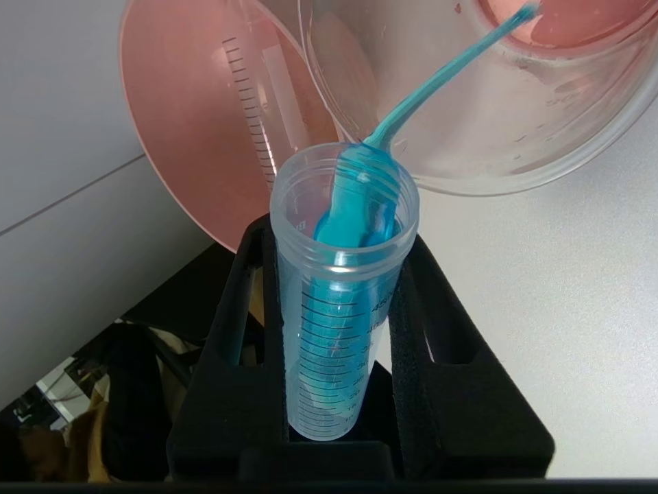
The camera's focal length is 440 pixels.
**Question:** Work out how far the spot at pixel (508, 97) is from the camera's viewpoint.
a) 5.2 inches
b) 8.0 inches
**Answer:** b

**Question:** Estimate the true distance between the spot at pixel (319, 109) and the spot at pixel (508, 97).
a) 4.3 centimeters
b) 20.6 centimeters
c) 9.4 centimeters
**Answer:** c

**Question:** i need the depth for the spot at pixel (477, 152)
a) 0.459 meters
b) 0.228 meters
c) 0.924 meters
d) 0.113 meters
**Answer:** b

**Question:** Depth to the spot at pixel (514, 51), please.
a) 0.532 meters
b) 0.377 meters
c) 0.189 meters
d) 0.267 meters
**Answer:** c

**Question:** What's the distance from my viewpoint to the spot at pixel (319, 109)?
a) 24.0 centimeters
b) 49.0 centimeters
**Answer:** a

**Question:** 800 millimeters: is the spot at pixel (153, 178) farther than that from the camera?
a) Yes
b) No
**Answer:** b

